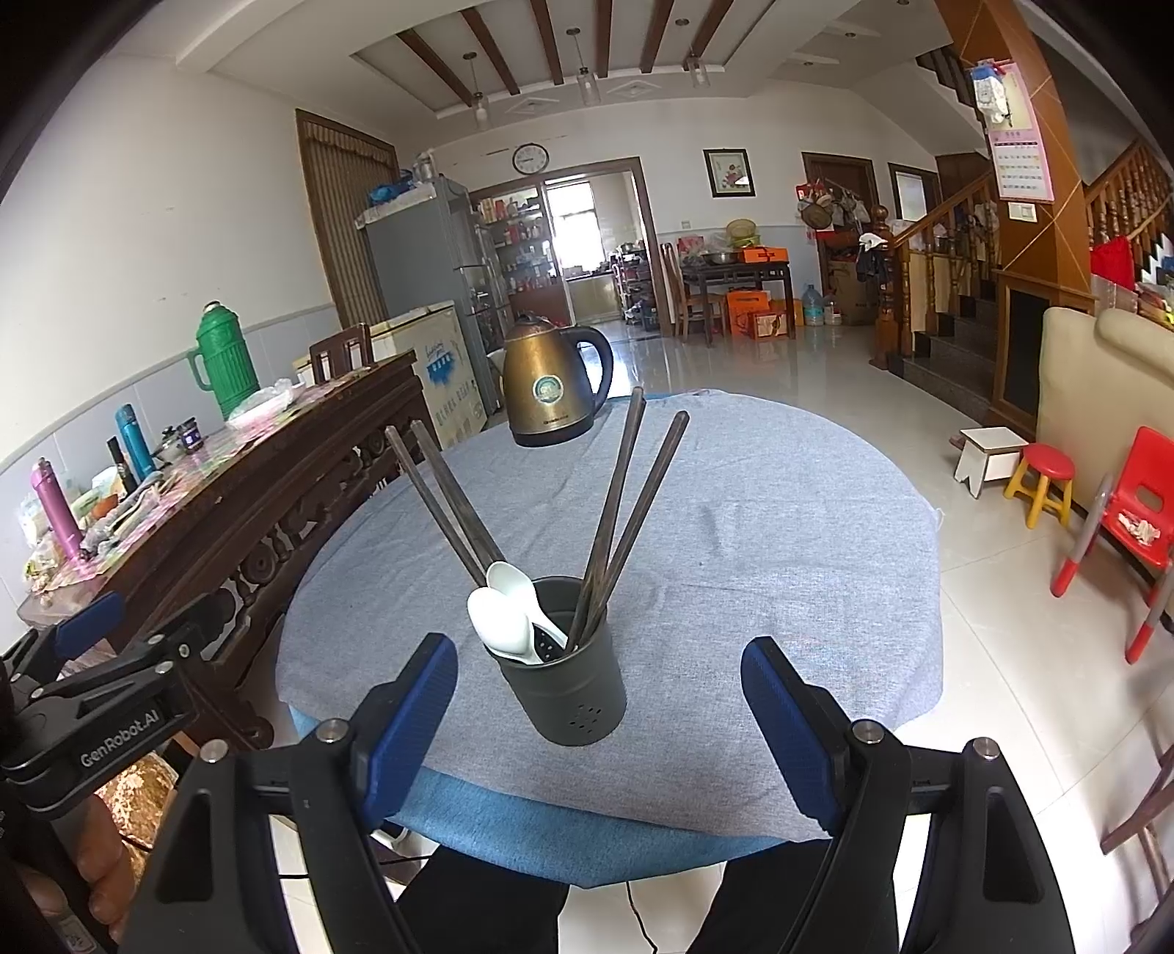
Q: What's the 3D distance the bronze metal kettle at pixel (552, 405) to the utensil holder at pixel (572, 697), in centimetres? Tell me briefly.
A: Somewhere around 58.7 cm.
Q: Depth estimate for the bronze metal kettle, please. Give it in centimetres. Answer in a sentence.
A: The depth is 76.2 cm.
Q: What does the white plastic spoon at pixel (503, 627) measure across, in centimetres? Tell me briefly.
A: Roughly 3.0 cm.
Q: Roughly how far is the carved wooden sideboard at pixel (246, 534) from the white plastic spoon at pixel (503, 627) in the actual scene, in centimetres? Tell me briefly.
A: About 48.9 cm apart.
